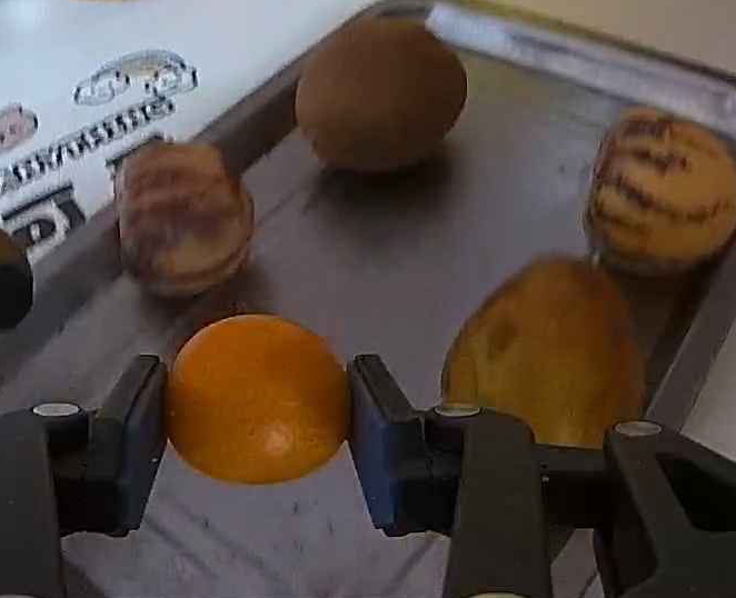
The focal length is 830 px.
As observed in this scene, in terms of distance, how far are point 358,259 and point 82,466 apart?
0.651 ft

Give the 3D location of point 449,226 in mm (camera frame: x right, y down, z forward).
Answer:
(29, -25, 296)

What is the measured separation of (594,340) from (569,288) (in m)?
0.017

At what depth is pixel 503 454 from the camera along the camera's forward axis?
0.299ft

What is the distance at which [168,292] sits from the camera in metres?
0.268

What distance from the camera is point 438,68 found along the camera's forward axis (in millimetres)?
295

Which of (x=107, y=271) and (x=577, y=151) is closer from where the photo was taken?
(x=107, y=271)

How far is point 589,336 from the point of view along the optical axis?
0.648 feet

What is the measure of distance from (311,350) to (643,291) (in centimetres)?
16.1

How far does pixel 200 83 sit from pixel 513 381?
23.4 centimetres

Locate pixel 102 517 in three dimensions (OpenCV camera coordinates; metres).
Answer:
(-0.031, 0.027, 0.096)

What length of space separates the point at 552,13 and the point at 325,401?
1.002 feet

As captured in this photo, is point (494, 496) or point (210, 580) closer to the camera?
point (494, 496)

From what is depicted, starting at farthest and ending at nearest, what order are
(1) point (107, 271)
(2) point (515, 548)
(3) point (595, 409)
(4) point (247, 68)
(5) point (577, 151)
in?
1. (4) point (247, 68)
2. (5) point (577, 151)
3. (1) point (107, 271)
4. (3) point (595, 409)
5. (2) point (515, 548)

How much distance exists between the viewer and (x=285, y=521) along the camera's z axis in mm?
228

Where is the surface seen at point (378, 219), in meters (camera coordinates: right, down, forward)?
(0.004, -0.029, 0.301)

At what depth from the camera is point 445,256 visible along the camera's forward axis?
0.286 meters

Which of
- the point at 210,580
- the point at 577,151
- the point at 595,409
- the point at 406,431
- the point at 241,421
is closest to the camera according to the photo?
the point at 406,431

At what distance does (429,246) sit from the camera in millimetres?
290

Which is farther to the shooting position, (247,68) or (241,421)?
(247,68)

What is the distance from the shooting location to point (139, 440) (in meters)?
0.107

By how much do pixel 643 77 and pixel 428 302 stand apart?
14.3 cm

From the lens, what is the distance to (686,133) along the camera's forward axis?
0.242m
